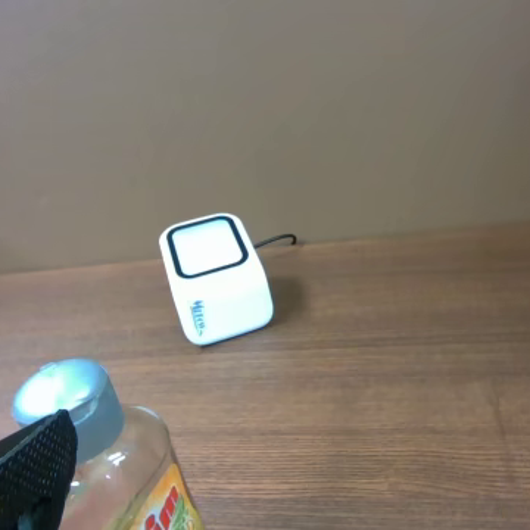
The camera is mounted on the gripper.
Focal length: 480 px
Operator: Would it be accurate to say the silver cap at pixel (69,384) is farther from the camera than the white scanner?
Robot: No.
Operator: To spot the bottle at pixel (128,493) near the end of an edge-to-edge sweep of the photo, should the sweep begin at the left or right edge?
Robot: Right.
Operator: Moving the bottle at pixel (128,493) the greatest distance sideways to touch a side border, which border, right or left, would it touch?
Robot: Right.
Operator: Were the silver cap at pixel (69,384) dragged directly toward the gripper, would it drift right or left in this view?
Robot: Right.
